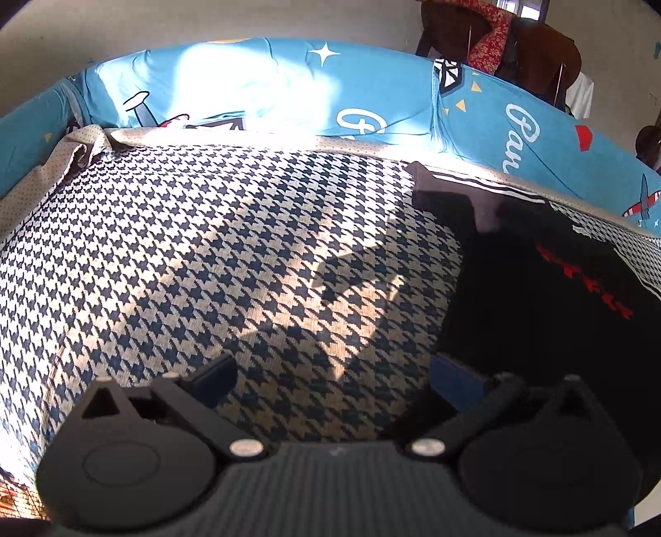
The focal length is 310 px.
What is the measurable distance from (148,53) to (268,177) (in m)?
0.370

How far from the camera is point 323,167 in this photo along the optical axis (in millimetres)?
409

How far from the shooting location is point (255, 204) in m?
0.347

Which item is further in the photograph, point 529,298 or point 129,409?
point 529,298

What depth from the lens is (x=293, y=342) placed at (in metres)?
0.245

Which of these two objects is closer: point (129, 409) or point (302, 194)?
point (129, 409)

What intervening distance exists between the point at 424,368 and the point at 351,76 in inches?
16.91

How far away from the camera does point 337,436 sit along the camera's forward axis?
0.198 metres

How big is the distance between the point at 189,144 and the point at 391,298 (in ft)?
1.305

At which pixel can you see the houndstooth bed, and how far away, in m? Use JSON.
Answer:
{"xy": [206, 247], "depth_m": 0.298}

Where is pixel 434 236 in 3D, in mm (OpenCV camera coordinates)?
(114, -58, 347)

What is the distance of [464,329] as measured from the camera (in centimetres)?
26.4

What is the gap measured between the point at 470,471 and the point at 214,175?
407 millimetres

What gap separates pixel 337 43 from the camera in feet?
1.260

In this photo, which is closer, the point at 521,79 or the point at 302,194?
the point at 302,194

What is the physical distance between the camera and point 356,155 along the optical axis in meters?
0.443

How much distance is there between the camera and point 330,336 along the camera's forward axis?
25.4 cm

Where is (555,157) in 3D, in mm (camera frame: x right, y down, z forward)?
(425, -249, 451)
